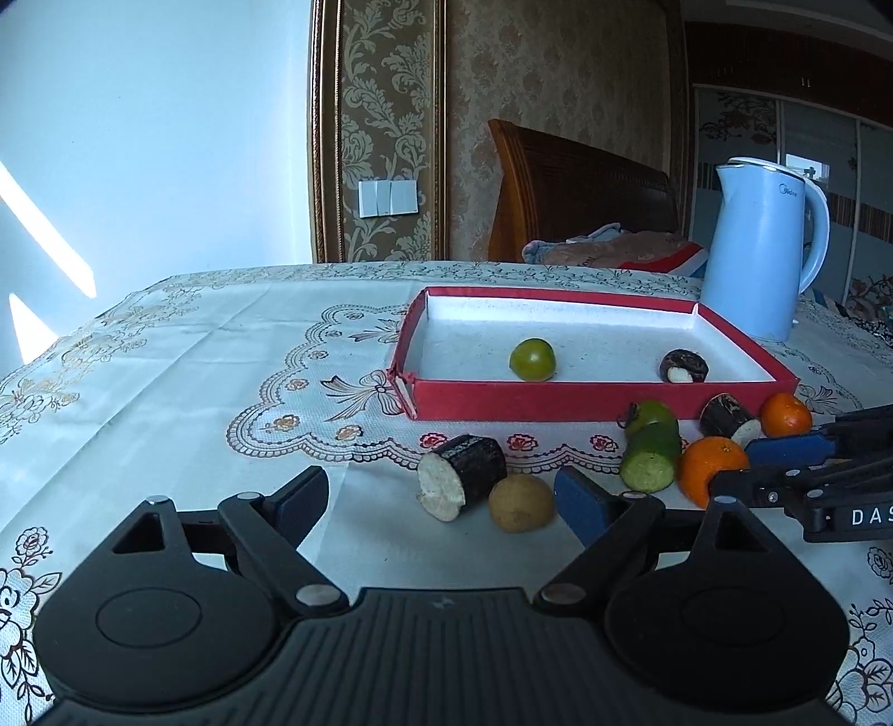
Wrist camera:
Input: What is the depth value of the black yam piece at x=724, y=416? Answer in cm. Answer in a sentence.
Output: From the viewpoint of this photo, the black yam piece at x=724, y=416 is 22.4 cm away.
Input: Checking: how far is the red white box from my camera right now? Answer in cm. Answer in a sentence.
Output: The distance from the camera to the red white box is 36.9 cm.
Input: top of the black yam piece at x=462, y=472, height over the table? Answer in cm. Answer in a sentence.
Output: Measured up from the table, the highest point of the black yam piece at x=462, y=472 is at 3.0 cm.
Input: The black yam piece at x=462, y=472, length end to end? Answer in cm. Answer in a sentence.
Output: The physical length of the black yam piece at x=462, y=472 comes to roughly 4.7 cm.
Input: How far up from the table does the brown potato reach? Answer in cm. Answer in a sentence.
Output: The brown potato stands 2.2 cm high.
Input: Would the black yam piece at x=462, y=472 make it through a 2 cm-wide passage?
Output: No
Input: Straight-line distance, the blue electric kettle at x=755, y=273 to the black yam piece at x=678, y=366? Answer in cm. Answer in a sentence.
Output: Going straight from the blue electric kettle at x=755, y=273 to the black yam piece at x=678, y=366 covers 27.2 cm.
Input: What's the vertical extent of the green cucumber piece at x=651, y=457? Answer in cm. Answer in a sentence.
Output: The green cucumber piece at x=651, y=457 stands 2.8 cm high.
